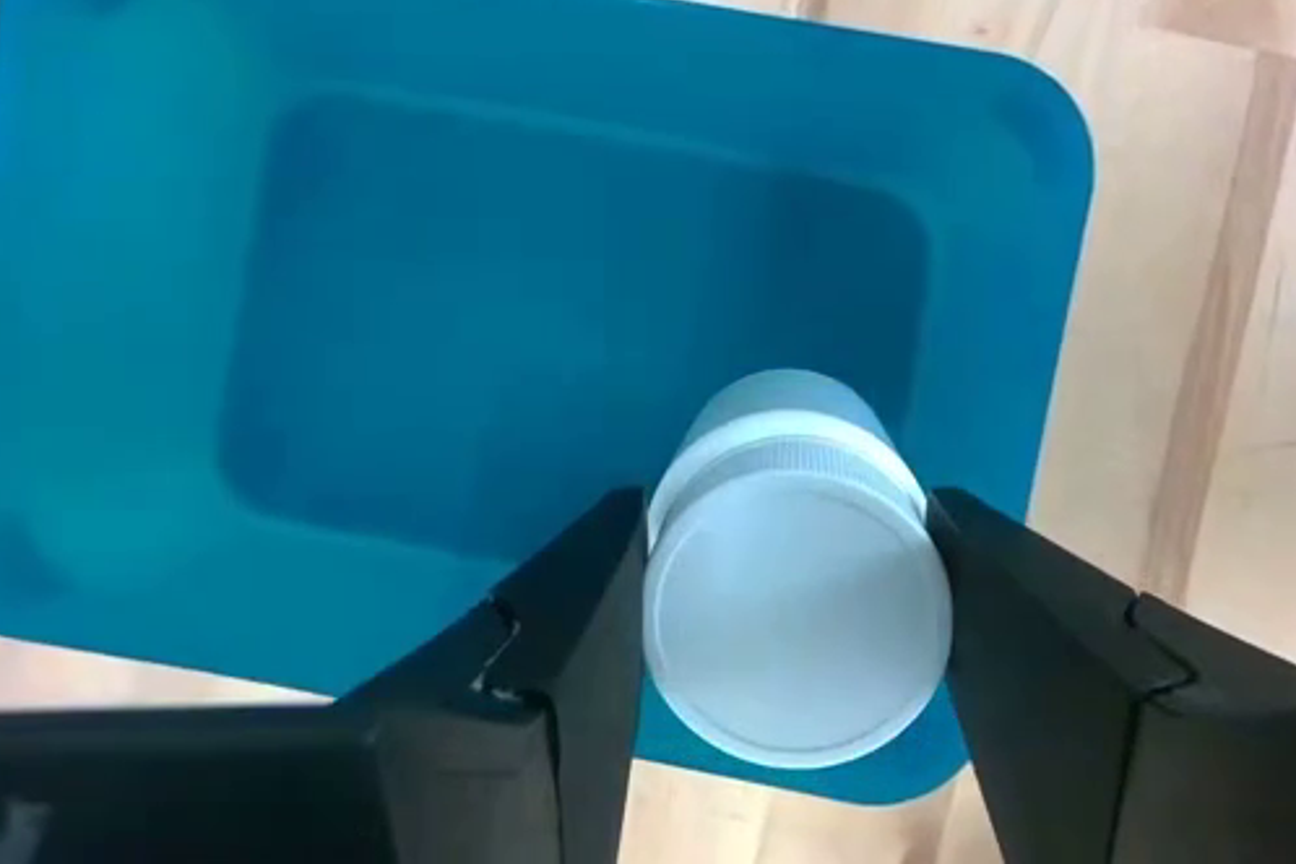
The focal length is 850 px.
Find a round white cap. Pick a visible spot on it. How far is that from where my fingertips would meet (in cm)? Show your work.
Where the fingertips would meet: pixel (806, 537), depth: about 10.9 cm
Round white cap: pixel (800, 625), depth: about 9.5 cm
Ahead = object depth - fingertip depth = 9.5 - 10.9 = -1.4 cm
Right of the fingertips: about -0.2 cm
Down from the fingertips: about 0.8 cm
Straight-line distance = sqrt(ahead^2 + right^2 + down^2) = sqrt((-1.4)^2 + (-0.2)^2 + 0.8^2) = 1.6 cm
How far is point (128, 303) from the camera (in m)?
0.18
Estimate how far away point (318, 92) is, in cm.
20.4
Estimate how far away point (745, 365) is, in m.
0.21
